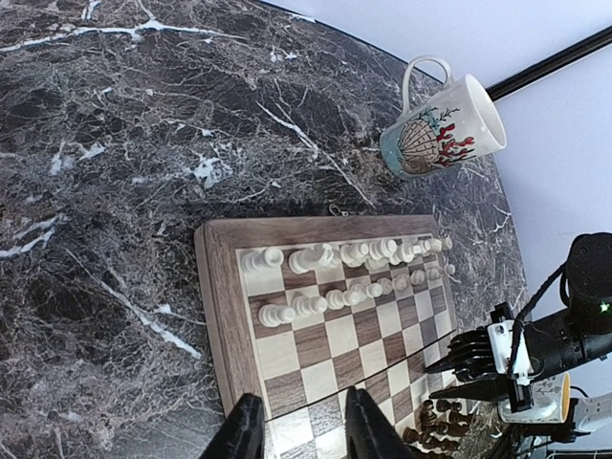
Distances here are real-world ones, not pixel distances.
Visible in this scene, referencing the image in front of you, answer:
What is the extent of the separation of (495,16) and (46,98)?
0.672m

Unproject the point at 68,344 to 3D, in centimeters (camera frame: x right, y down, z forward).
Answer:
(-14.3, 7.1, 16.2)

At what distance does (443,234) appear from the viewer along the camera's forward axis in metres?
0.434

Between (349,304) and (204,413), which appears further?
(349,304)

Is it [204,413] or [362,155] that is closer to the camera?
[204,413]

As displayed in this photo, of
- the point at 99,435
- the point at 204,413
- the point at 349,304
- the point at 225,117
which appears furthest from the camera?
the point at 225,117

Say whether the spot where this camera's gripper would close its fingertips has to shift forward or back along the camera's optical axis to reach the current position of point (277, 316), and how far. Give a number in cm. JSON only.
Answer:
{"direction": "forward", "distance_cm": 11.1}

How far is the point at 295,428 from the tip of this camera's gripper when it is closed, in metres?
0.146

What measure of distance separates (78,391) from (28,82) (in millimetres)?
227

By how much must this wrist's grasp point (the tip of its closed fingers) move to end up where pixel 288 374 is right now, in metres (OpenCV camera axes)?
(-0.009, 0.048, 0.125)

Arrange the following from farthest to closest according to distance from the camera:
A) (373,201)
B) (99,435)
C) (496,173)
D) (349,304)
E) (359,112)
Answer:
(496,173)
(359,112)
(373,201)
(349,304)
(99,435)

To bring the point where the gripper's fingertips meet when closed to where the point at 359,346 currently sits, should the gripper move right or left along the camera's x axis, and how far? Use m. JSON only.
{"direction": "right", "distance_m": 0.049}

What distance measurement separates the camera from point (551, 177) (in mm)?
614

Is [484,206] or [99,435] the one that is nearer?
[99,435]

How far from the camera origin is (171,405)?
0.621 ft

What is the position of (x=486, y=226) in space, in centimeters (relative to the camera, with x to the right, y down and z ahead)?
(35.0, -0.9, 54.2)

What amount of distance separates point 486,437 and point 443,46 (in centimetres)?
70.4

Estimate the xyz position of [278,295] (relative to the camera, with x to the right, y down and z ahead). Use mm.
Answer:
(-14, 46, 231)

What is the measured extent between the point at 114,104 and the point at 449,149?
0.329 metres

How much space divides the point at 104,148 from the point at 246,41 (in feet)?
0.653

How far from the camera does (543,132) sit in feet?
2.041

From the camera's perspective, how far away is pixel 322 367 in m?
0.235

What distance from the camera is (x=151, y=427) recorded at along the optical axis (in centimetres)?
17.6

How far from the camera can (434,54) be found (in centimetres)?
54.4

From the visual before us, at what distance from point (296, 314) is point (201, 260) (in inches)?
3.05

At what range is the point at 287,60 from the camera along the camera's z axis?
340 mm

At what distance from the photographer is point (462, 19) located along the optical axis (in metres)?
0.445
